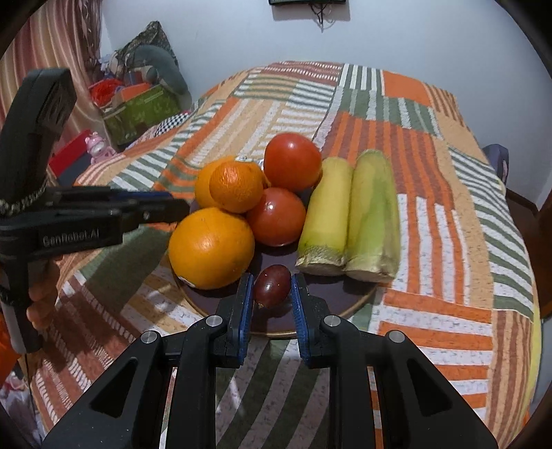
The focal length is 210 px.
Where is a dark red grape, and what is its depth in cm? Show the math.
Pixel: (272, 285)
Endpoints: (272, 265), (272, 307)
Size in the image = 307 − 265 = 42 px
Actual size ≈ 2.5 cm
Distance = focal length × actual size ÷ size in the image = 210 × 2.5 ÷ 42 = 12.5 cm
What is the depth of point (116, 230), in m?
0.086
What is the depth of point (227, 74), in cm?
110.4
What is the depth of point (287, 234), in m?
0.155
